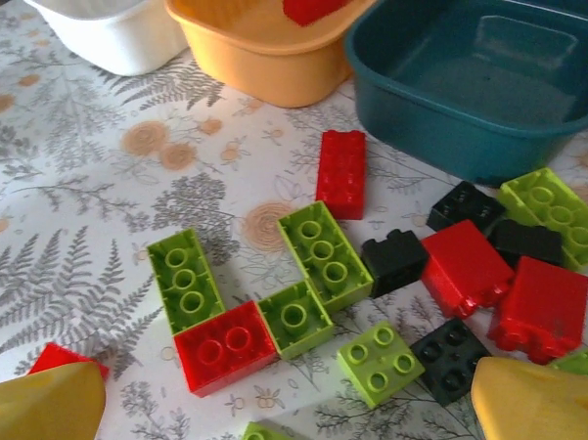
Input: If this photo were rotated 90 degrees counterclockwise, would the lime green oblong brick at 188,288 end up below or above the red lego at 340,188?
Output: below
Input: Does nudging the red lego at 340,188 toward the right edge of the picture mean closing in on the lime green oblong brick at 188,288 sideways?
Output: no
